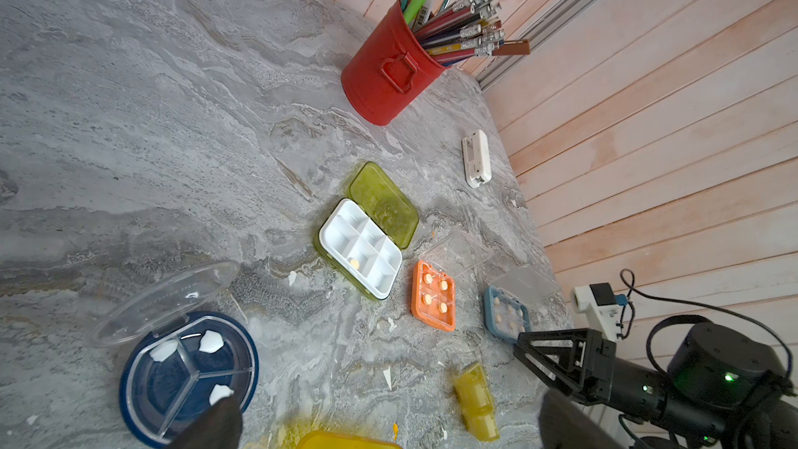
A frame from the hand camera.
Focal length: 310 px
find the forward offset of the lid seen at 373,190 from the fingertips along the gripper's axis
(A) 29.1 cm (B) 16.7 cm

A

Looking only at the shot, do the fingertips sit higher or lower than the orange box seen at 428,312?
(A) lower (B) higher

A

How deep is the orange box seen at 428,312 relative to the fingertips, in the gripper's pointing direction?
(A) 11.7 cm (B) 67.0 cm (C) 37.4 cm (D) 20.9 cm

D

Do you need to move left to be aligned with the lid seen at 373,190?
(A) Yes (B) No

A

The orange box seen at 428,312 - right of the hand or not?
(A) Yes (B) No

A

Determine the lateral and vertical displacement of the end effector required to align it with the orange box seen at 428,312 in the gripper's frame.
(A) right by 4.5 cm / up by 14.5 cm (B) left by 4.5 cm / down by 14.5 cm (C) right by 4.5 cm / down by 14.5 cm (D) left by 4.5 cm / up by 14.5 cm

C

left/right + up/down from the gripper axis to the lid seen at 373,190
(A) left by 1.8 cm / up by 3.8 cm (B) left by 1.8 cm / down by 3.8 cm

B

